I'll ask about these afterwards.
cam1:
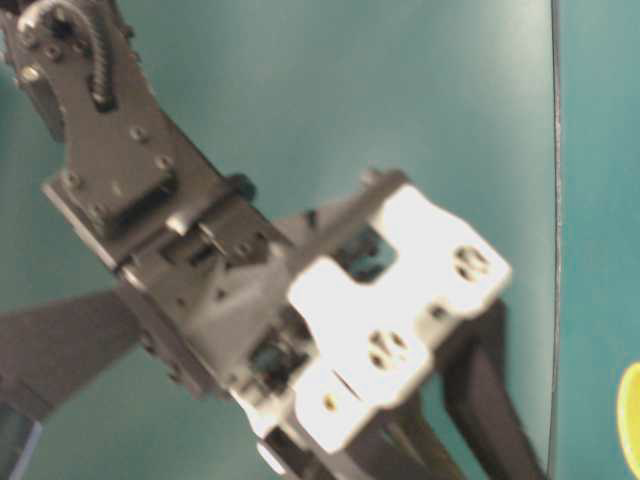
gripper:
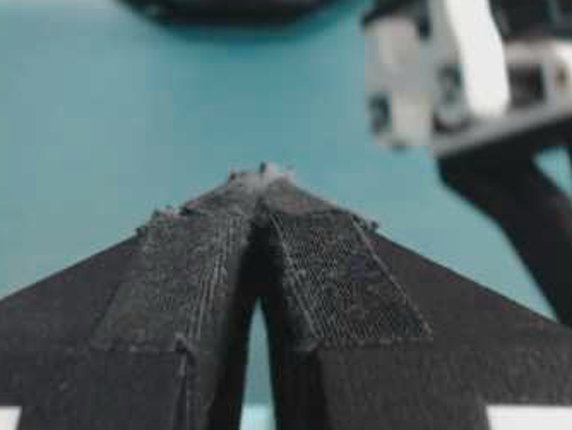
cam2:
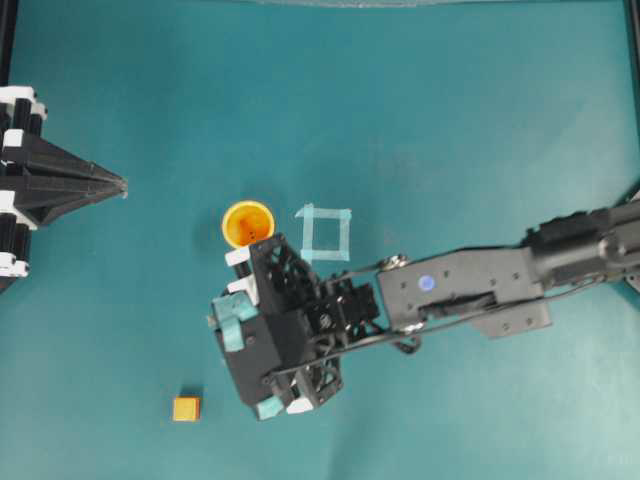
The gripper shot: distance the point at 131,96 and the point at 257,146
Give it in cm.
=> 7.9
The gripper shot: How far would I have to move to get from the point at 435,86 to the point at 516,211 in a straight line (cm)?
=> 3.5
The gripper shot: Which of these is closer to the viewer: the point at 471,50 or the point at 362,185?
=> point at 471,50
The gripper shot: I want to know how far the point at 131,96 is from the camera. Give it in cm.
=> 57.4
